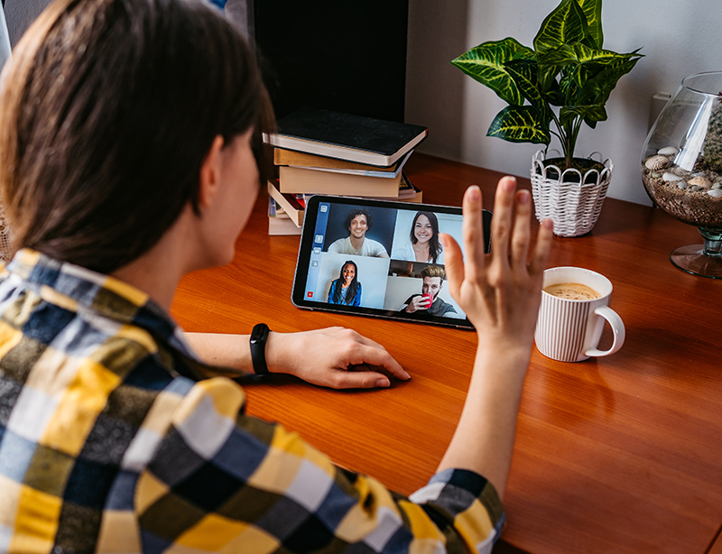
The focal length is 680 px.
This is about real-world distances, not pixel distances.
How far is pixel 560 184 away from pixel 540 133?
0.32 ft

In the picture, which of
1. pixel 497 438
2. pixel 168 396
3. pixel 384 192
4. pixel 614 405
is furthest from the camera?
pixel 384 192

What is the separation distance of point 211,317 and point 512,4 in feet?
2.77

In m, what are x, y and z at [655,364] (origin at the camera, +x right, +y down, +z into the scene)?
(0.37, 0.11, 0.86)

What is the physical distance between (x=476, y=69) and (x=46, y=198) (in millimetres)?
832

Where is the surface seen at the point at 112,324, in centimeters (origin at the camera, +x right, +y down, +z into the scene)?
(-18, 4, 50)

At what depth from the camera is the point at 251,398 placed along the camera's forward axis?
82cm

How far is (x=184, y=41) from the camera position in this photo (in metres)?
0.50

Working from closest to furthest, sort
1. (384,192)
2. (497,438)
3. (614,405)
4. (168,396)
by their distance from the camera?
1. (168,396)
2. (497,438)
3. (614,405)
4. (384,192)

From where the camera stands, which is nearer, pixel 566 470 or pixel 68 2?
pixel 68 2

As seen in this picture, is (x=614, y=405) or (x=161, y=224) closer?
(x=161, y=224)

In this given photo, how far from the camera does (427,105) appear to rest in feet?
5.01

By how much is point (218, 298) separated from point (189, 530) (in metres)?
0.58

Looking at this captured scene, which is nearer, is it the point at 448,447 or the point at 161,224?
the point at 161,224

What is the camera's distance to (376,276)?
3.20 ft

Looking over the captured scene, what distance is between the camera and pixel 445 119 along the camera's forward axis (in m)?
1.50

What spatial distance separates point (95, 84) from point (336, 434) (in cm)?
45

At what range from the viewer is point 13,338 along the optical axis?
0.51m

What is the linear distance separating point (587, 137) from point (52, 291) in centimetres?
109

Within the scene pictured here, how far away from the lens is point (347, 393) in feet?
2.68

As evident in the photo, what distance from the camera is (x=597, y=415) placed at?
775 mm

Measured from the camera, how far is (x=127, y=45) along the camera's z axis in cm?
48

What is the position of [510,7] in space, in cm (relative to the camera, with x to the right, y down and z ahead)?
(29, -52, 132)
